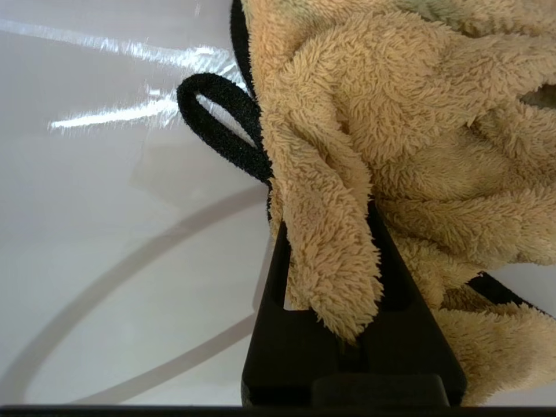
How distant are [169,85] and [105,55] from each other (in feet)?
0.073

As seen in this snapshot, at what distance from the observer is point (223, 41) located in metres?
0.130

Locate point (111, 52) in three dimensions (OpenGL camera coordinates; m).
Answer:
(-0.055, 0.051, -0.127)

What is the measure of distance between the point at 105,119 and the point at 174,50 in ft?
0.108

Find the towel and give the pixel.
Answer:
(443, 145)

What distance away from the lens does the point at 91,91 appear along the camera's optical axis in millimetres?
130

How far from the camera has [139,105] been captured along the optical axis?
0.131 meters

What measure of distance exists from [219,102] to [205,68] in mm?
12

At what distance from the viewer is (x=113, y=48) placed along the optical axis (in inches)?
4.99

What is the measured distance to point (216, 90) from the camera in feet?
0.426

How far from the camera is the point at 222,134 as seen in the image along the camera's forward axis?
0.133 m

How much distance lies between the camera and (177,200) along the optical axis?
5.43 inches

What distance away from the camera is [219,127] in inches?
5.21

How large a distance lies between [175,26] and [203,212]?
0.205 feet

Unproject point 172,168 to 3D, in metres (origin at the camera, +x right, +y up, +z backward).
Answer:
(-0.037, 0.014, -0.135)
